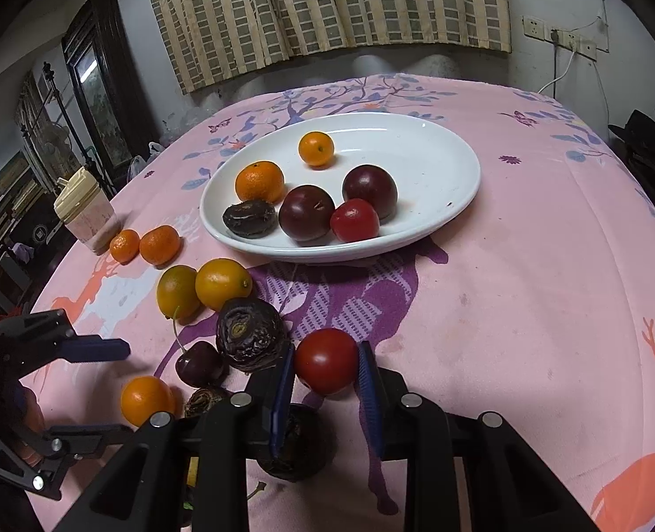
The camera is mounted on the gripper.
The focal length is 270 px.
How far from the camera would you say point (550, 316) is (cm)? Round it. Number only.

12

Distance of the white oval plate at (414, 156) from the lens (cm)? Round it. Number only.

26

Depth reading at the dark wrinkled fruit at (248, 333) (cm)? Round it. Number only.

14

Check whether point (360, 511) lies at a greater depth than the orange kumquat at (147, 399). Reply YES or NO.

NO

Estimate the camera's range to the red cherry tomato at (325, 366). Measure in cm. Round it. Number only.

11

